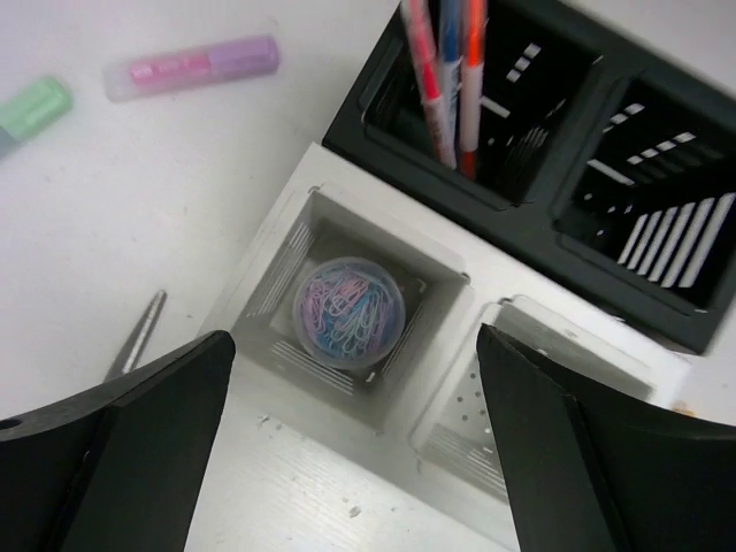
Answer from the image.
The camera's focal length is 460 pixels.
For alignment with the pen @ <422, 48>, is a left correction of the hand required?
No.

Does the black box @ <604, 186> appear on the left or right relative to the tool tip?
Right.

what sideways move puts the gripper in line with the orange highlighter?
Right 2.2 inches.

